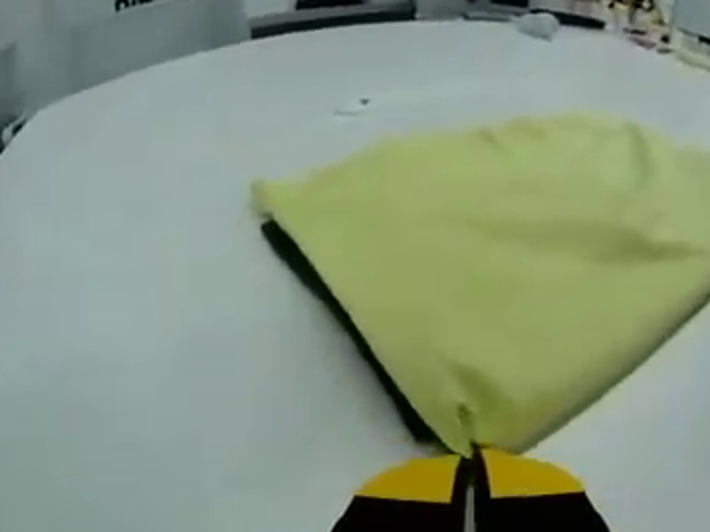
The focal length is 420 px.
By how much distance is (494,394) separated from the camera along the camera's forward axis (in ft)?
0.44

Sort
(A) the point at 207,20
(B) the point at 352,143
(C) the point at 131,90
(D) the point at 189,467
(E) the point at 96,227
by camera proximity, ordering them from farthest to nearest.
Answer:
(A) the point at 207,20
(C) the point at 131,90
(B) the point at 352,143
(E) the point at 96,227
(D) the point at 189,467

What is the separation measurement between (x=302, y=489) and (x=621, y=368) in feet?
0.44

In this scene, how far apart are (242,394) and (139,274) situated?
4.26 inches

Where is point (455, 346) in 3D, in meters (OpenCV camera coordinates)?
(0.036, 0.030, 0.150)

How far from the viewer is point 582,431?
0.423 ft

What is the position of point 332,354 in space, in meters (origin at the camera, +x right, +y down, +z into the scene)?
(-0.010, 0.036, 0.172)

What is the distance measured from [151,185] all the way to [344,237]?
0.19m

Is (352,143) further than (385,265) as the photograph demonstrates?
Yes

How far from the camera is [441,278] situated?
181 mm

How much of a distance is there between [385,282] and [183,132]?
324mm

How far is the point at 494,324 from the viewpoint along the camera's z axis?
15.8 centimetres

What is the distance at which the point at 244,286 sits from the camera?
20.7 cm

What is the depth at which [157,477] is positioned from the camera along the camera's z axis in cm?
12.8

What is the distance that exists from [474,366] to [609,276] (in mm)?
94

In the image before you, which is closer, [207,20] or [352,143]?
[352,143]

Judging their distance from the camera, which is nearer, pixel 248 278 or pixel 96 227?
pixel 248 278

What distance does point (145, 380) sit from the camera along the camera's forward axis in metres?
0.16

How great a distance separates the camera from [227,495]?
12.4cm

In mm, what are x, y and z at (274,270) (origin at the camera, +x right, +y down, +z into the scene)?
(-42, 2, 216)

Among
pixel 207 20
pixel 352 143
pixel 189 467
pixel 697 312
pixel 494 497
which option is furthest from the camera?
pixel 207 20

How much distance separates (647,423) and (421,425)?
0.09 m

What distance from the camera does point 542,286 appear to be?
0.17 m
